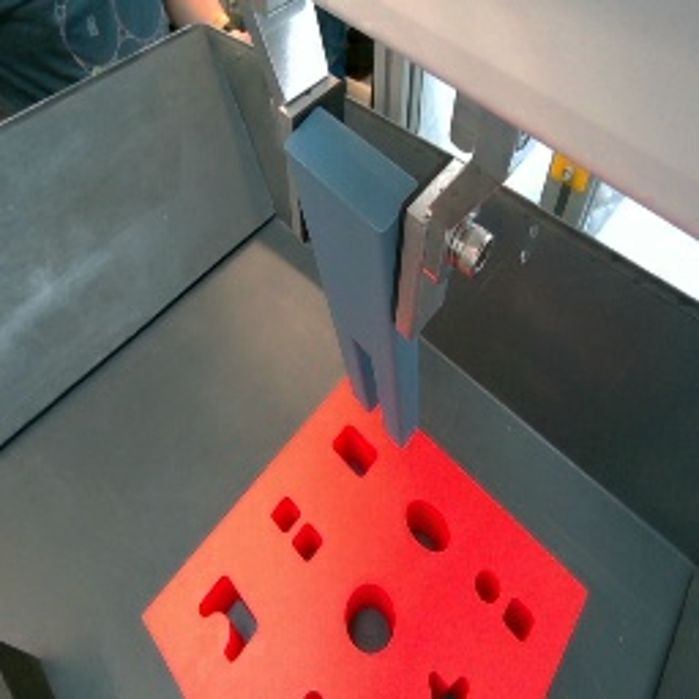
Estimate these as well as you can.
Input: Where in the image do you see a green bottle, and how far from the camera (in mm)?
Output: I'd need a view that shows the green bottle, and this one doesn't.
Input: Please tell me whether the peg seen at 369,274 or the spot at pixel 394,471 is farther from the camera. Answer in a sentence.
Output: It's the spot at pixel 394,471.
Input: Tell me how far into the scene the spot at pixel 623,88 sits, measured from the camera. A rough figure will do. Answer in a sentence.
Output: I'd estimate 60 millimetres.
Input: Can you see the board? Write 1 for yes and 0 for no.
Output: 1
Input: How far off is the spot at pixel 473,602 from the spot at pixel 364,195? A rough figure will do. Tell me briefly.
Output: About 269 millimetres apart.
